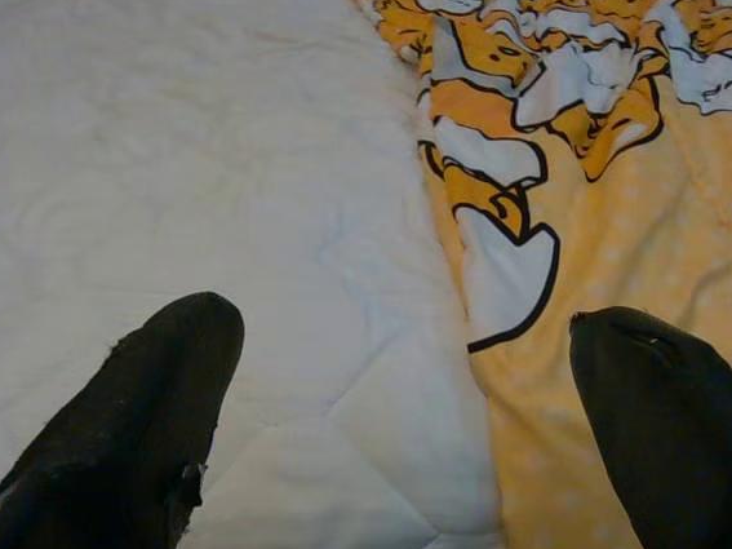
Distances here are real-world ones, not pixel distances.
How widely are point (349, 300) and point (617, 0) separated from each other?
2.112 feet

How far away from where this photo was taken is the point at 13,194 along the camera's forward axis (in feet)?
1.49

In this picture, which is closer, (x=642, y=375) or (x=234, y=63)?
(x=642, y=375)

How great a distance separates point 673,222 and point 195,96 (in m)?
0.49

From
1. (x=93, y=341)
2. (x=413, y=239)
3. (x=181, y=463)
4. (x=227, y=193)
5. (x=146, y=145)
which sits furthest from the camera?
(x=146, y=145)

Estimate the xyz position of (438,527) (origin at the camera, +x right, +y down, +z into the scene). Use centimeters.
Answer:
(4.0, 13.8, 28.3)

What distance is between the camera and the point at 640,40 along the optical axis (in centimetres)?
52.7

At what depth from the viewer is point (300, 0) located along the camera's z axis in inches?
33.04

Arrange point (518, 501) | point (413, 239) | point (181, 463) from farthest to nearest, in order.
point (413, 239) → point (518, 501) → point (181, 463)

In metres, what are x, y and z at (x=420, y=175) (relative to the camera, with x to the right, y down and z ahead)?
(0.046, -0.084, 0.449)

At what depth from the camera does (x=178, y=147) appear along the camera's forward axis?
19.88 inches

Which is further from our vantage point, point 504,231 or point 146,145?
point 146,145

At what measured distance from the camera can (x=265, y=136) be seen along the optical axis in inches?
20.18

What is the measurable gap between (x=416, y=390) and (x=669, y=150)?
0.881ft

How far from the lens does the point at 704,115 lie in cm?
45.5

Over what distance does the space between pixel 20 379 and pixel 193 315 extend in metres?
0.30

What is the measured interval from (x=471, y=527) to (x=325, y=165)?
31.2 cm

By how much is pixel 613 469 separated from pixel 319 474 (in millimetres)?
224

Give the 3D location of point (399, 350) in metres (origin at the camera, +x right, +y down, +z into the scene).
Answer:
(0.021, 0.047, 0.321)

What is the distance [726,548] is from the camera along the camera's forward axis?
0.06 m

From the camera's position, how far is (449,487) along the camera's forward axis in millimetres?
284

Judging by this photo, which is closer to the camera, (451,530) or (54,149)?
(451,530)

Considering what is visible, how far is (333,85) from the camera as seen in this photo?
0.59 metres
